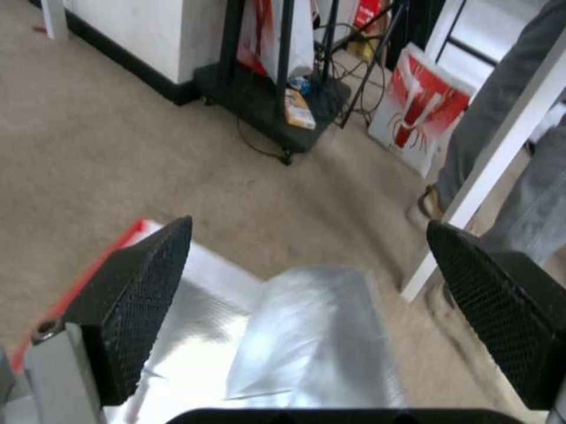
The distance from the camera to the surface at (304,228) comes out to 0.774 m.
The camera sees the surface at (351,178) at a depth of 1.035 m.
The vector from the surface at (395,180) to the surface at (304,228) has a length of 0.555 m.
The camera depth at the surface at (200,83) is 0.940 m.
